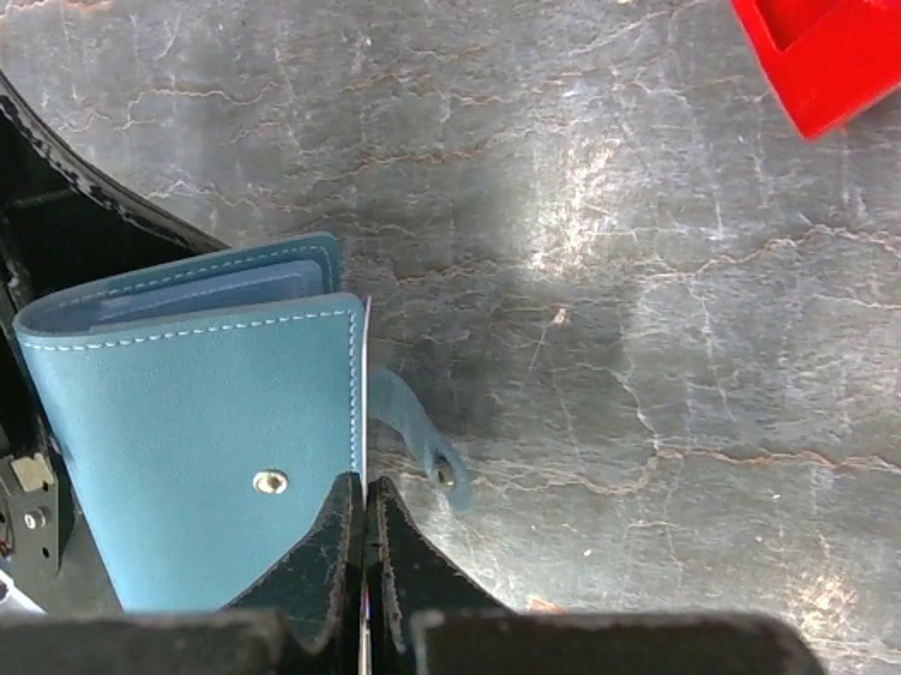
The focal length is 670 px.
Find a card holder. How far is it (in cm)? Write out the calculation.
Position in the image: (199, 381)
Opposite edges: (69, 471), (366, 378)
Apparent span = √((366 - 69)² + (471 - 378)²) = 311 px
True span ≈ 7.5 cm
Distance from the camera = focal length · true span / apparent span = 670 · 7.5 / 311 = 16.2 cm
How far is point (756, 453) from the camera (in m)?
0.159
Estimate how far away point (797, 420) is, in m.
0.153
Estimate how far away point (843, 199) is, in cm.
13.8
